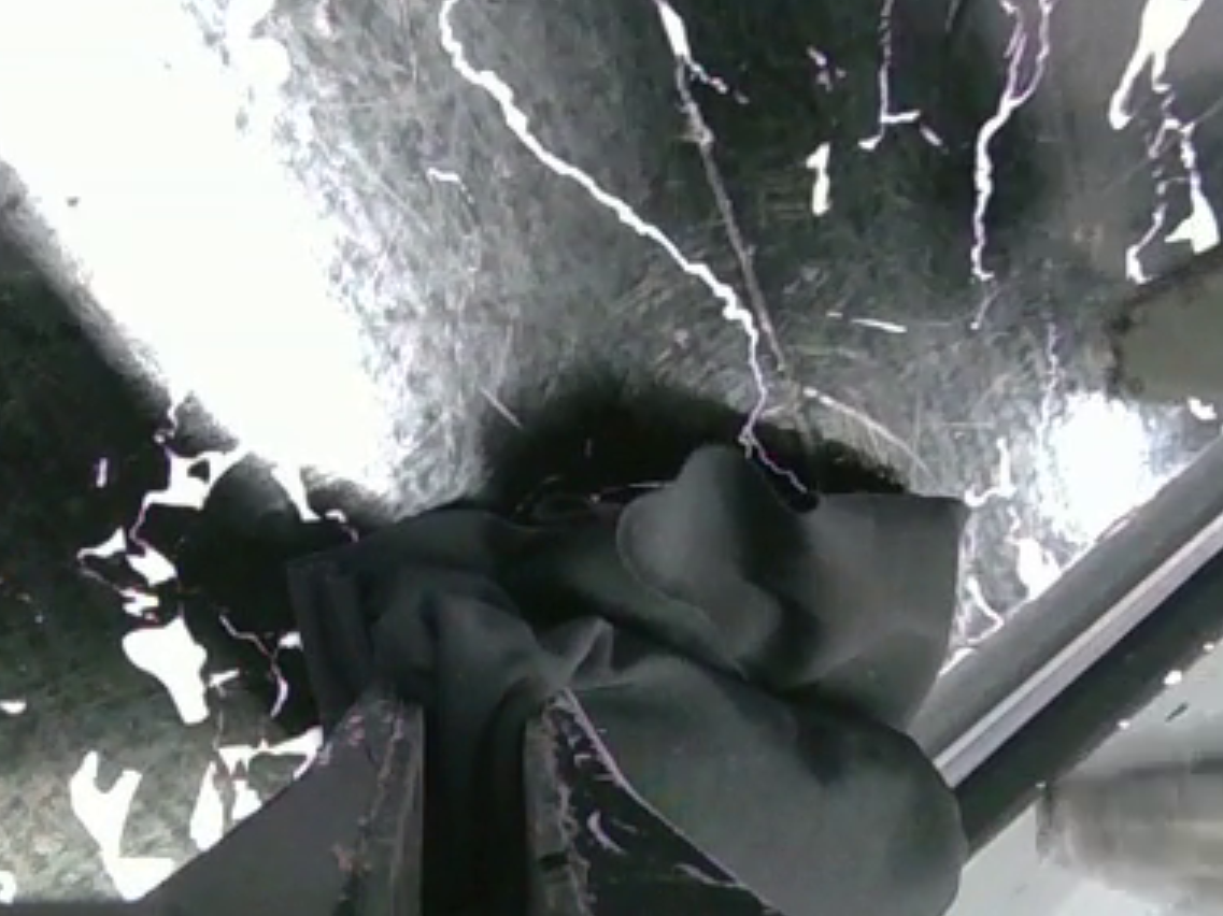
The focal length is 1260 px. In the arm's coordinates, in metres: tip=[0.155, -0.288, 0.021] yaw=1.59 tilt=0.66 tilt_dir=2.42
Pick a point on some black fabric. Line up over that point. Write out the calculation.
Black fabric: at (747, 643)
Where the gripper would land: (436, 658)
Offset right in the image: about 0.034 m
Offset up in the image: about 0.003 m
Image right, in the arm's axes = (cos(yaw), sin(yaw)) = (cos(1.59), sin(1.59)) = (-0.019, 1.000)
Image up, in the arm's axes = (-sin(yaw), cos(yaw)) = (-1.000, -0.019)
Move = offset right * image right + offset up * image up = 0.034 * (-0.019, 1.000) + 0.003 * (-1.000, -0.019) = (-0.004, 0.034) m
Goal = tip + move = (0.155, -0.288) + (-0.004, 0.034) = (0.151, -0.254) m
Distance to move = sqrt((-0.004)^2 + 0.034^2) = 0.034 m
Lined up before moving (within 0.02 m)? 0.034 >= 0.02, so no
